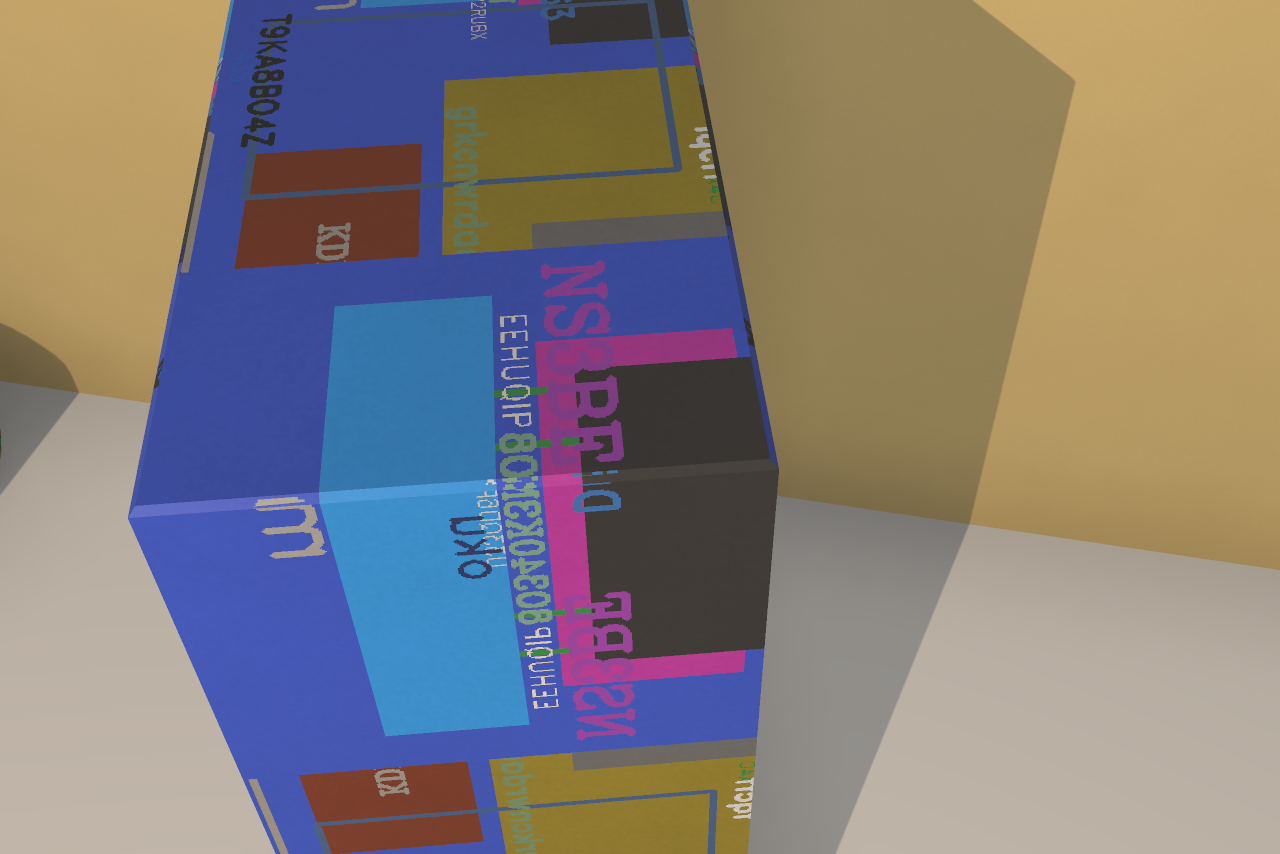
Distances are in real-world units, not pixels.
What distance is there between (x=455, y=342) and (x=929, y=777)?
0.744 ft

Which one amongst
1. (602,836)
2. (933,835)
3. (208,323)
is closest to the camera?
(208,323)

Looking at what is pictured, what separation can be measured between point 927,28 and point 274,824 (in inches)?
7.66

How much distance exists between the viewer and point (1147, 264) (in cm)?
31.8

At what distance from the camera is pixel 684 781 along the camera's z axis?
18.7 cm

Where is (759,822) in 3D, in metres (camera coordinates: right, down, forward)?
(0.028, 0.091, 0.335)

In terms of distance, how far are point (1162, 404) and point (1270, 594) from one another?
6.8cm

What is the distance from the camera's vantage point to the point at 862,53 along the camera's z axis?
29.5 centimetres

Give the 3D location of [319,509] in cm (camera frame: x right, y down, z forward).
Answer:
(-3.1, 0.8, 14.1)

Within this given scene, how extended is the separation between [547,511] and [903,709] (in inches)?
9.09

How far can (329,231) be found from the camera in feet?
0.548

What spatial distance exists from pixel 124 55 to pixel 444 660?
0.227m

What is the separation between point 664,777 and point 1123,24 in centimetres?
17.7

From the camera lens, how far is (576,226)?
0.167 m

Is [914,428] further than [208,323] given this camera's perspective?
Yes

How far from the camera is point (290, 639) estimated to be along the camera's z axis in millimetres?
157

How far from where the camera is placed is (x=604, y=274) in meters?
0.161

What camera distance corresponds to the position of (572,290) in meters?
0.160

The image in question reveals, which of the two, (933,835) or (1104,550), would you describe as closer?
(933,835)

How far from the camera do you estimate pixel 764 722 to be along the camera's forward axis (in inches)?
13.90

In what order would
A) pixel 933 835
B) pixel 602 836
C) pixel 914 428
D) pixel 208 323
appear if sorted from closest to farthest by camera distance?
pixel 208 323
pixel 602 836
pixel 933 835
pixel 914 428

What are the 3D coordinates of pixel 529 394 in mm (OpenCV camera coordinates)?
(-11, -3, 149)
